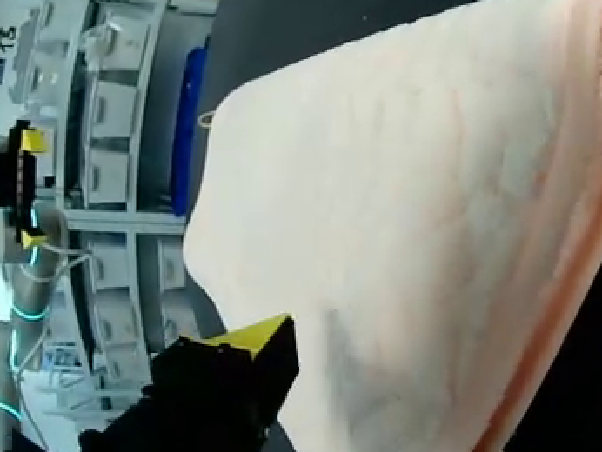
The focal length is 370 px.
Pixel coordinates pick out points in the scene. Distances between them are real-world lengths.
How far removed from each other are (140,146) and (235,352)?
225.5cm

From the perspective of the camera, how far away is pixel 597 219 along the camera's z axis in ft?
0.186

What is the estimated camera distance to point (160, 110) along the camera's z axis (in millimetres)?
2151

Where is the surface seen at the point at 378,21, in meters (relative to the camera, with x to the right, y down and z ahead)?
(0.031, -0.092, 0.144)

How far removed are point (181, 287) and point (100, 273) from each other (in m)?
0.530

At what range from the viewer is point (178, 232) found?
204.5cm

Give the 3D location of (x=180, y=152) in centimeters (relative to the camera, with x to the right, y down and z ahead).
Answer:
(-73.2, -41.3, 206.7)

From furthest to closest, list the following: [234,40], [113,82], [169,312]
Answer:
[169,312] → [113,82] → [234,40]

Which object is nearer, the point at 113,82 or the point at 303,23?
the point at 303,23

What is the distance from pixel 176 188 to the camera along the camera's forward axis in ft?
6.707

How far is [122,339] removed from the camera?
2.089 m

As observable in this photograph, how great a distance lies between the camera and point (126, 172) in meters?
1.942

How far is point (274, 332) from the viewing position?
0.317 ft

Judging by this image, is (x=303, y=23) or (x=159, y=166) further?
(x=159, y=166)

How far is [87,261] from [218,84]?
188.4 centimetres

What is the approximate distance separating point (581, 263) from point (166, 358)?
0.095m

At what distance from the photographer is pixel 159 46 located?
2.006 m

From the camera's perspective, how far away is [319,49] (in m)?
0.199

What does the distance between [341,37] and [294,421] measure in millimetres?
189

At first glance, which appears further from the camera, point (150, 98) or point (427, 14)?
point (150, 98)

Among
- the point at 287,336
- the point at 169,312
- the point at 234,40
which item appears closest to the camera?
the point at 287,336

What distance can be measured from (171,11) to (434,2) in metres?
2.400

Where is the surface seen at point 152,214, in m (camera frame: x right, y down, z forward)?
(-0.868, -0.049, 1.999)
